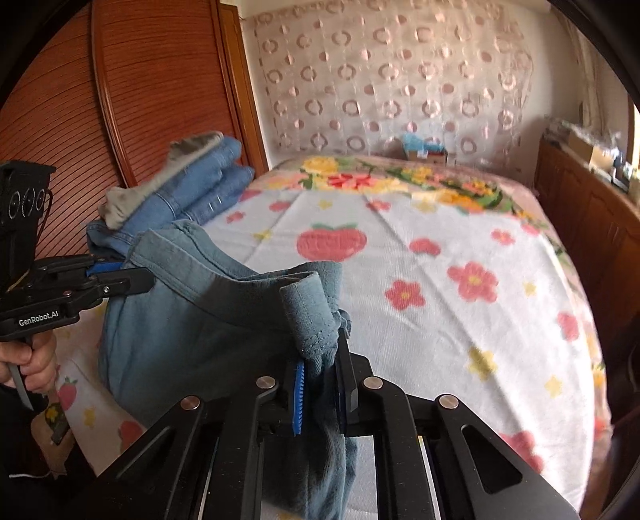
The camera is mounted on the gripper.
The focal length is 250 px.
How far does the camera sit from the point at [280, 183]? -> approx. 1.139 meters
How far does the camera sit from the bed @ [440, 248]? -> approx. 0.249 meters
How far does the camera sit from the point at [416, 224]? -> approx. 0.289 meters
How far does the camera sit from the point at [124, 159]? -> approx. 0.642 meters
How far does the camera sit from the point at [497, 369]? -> approx. 0.145 meters
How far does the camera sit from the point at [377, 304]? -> approx. 0.209 meters
